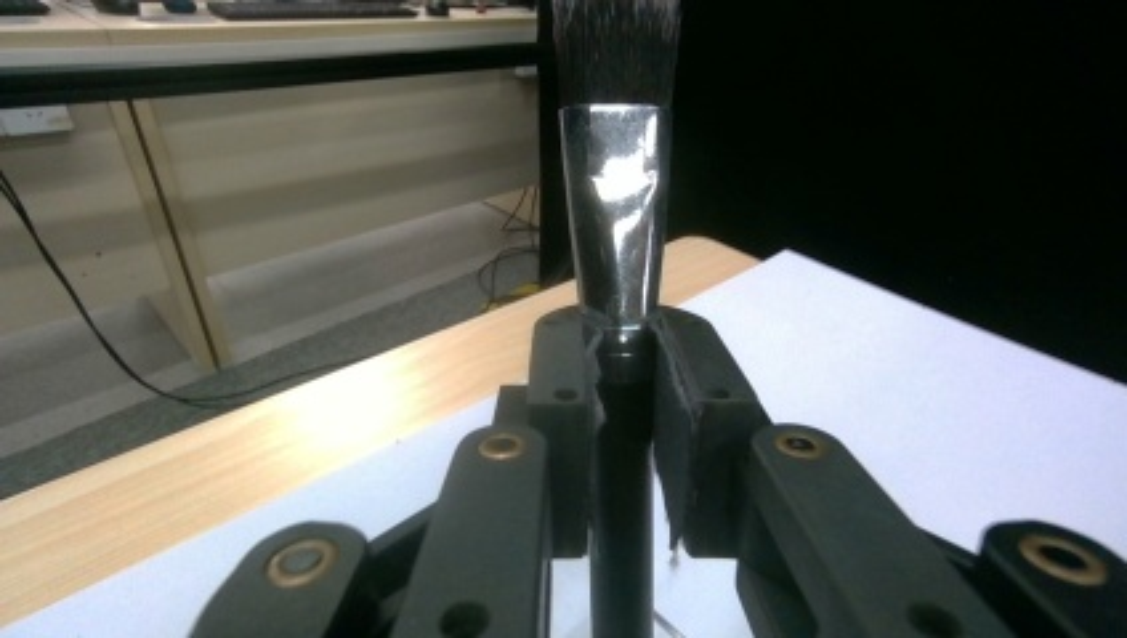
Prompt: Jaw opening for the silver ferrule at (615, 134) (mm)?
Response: Around 14 mm, I'd say.

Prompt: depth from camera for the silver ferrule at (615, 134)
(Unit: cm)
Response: About 8.2 cm from the camera.

